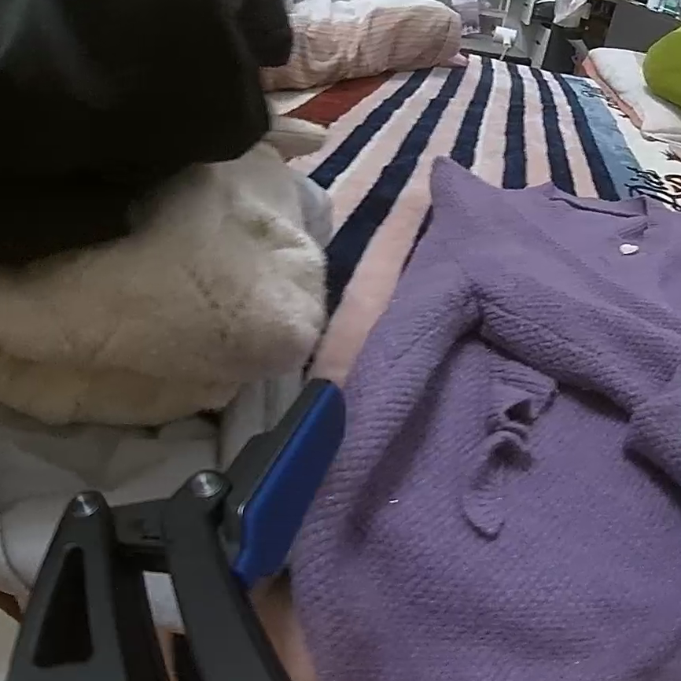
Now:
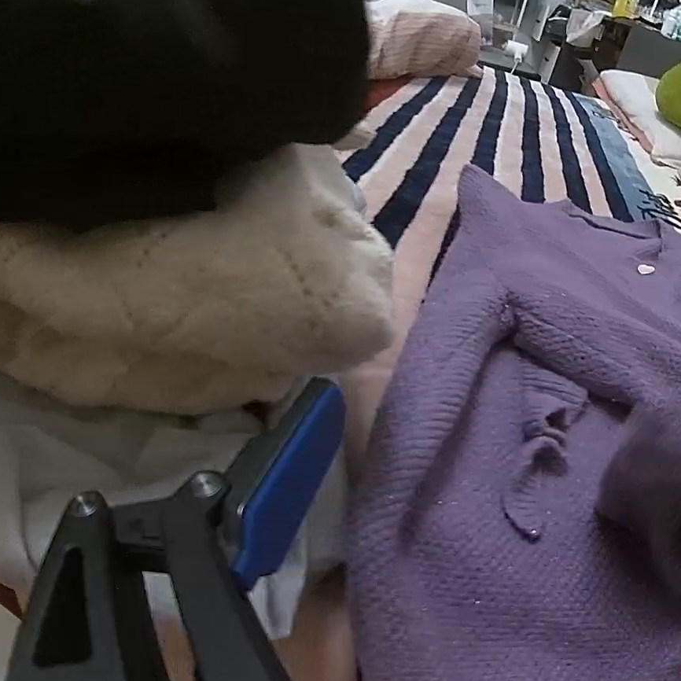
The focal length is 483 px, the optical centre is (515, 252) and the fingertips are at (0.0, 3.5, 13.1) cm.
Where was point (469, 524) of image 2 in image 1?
[423, 522]
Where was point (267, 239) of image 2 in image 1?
[174, 258]
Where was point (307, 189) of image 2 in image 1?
[231, 202]
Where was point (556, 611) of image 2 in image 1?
[512, 611]
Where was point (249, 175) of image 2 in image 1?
[161, 198]
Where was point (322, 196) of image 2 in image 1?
[256, 208]
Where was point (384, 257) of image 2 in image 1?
[314, 262]
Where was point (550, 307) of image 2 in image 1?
[515, 297]
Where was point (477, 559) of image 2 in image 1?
[430, 558]
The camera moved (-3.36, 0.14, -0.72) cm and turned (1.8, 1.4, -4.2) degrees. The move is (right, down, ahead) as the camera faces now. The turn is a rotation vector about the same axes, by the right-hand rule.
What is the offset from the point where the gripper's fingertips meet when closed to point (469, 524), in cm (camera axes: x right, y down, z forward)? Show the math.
In image 1: (423, 522)
Lens distortion: too large to triangulate
Depth ≈ 18.9 cm
Right of the camera ≈ -2.0 cm
Down from the camera ≈ 12.0 cm
From the fingertips = (right, down, depth) − fingertips = (-2.0, 12.0, 18.9) − (0.0, 3.5, 13.1) = (-2.0, 8.5, 5.8) cm
Between the fingers? no
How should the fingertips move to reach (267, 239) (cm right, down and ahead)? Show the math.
In image 1: (174, 258)
Lens distortion: too large to triangulate
Depth ≈ 11.9 cm
Right of the camera ≈ -6.7 cm
Down from the camera ≈ -0.4 cm
From the fingertips = (right, down, depth) − fingertips = (-6.7, -0.4, 11.9) − (0.0, 3.5, 13.1) = (-6.7, -3.9, -1.2) cm
Between the fingers? no
